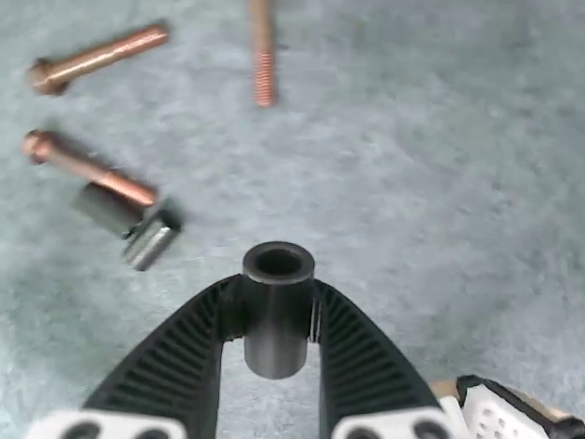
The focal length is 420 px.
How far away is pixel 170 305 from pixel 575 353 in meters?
0.241

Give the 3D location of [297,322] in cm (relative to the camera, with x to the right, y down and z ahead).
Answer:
(0.1, 2.8, 11.5)

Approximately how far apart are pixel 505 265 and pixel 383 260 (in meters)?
0.067

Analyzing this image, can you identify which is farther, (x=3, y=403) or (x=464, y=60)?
(x=3, y=403)

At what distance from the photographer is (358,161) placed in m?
0.225

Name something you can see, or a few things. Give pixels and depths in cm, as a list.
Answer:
- held sleeve [275, 323]: 11.3 cm

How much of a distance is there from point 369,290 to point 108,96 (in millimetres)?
182

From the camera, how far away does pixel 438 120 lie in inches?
8.44

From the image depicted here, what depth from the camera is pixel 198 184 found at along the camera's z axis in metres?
0.240

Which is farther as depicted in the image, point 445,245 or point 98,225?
point 98,225

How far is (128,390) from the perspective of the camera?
0.082 metres

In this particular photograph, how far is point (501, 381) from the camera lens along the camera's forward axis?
0.248 m

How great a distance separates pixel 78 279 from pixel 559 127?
286 millimetres

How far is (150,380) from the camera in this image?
86 mm

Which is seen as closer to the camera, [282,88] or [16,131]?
[282,88]

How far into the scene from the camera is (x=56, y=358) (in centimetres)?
28.4

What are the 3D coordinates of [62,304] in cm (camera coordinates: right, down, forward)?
(-14.7, 5.5, 27.2)

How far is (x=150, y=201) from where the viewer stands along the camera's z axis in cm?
24.0
